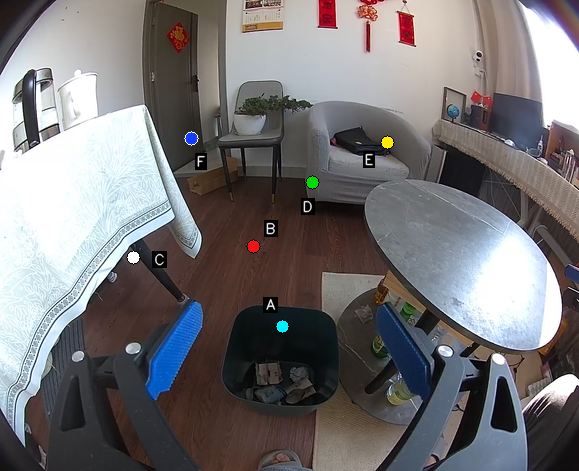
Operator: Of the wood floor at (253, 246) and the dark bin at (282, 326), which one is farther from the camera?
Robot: the wood floor
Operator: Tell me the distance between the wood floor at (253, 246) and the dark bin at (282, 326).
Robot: 0.632 m
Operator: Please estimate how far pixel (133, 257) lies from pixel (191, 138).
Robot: 1.896 m
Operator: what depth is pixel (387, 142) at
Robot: 1.279 m
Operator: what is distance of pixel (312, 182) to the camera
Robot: 1.211 m
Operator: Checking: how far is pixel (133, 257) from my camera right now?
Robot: 1.022 m
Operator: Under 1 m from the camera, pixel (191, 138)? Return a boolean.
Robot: false
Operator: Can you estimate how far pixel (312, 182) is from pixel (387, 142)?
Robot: 0.628 m
